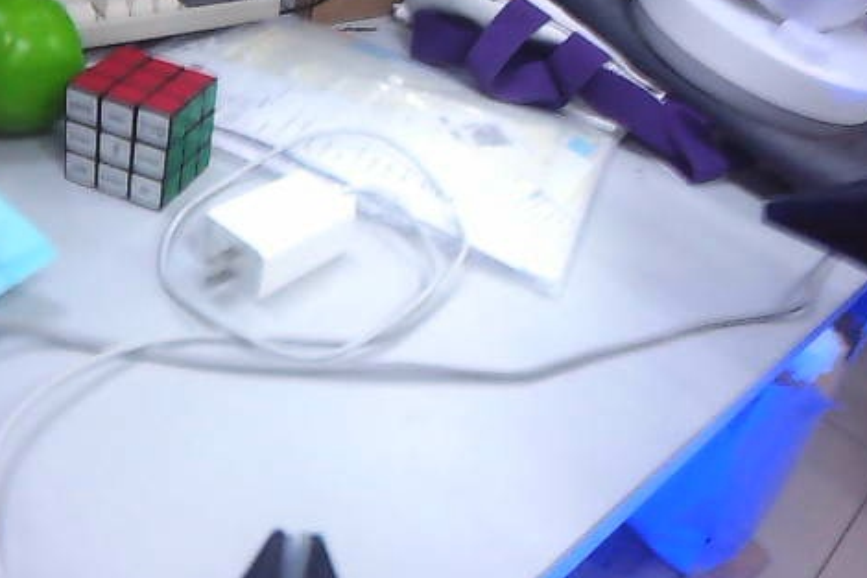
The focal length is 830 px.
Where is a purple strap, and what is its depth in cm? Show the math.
Pixel: (519, 71)
Edges: (434, 11), (723, 155)
Apparent size = √((723 − 434)² + (155 − 11)²) = 323 px
Physical size ≈ 25.1 cm
Distance = focal length × physical size / apparent size = 830 × 25.1 / 323 = 64.5 cm
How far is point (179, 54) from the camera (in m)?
0.58
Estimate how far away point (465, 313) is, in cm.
43.0
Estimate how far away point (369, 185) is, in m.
0.49
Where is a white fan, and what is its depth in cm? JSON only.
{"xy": [753, 10], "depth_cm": 61.2}
